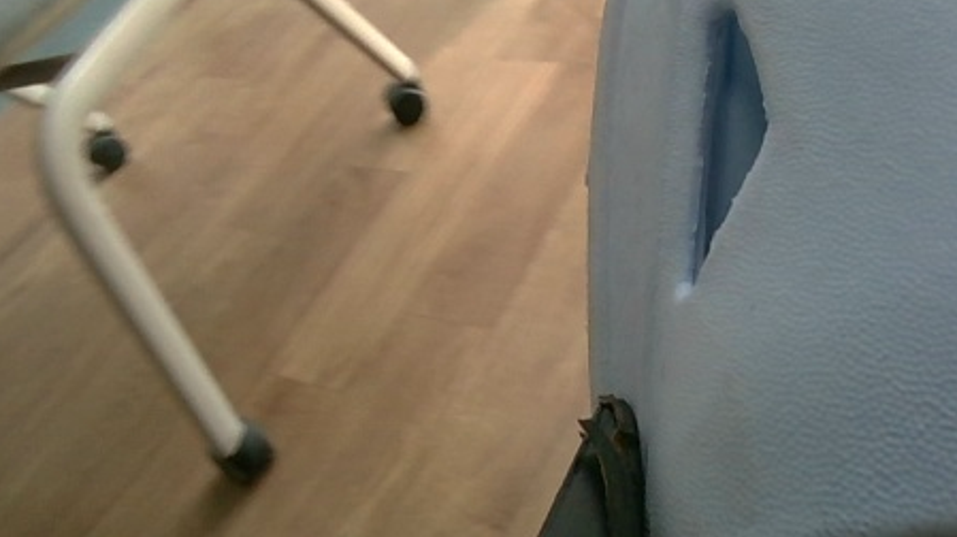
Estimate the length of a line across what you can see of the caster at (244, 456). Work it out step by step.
True span ~ 5.0 cm
Edges: (226, 475), (265, 436)
Span in the image = sqrt((265 - 226)**2 + (475 - 436)**2) = 55 px
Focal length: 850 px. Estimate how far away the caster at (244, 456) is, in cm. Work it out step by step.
Distance = focal length * true span / span in the image = 850 * 5.0 / 55 = 77.3 cm
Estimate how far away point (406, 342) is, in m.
0.887
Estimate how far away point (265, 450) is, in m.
0.822
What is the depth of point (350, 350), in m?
0.898
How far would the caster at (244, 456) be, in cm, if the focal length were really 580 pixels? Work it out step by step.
Distance = focal length * true span / span in the image = 580 * 5.0 / 55 = 52.7 cm
